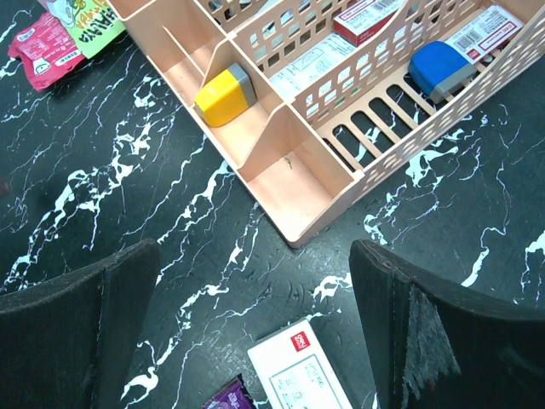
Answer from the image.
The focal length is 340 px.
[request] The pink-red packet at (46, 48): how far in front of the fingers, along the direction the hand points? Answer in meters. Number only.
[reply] 0.319
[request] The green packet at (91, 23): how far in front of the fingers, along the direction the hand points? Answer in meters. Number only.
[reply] 0.340
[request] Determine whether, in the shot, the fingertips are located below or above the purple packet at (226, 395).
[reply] above
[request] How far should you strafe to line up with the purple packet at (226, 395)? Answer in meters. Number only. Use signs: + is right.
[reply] -0.032
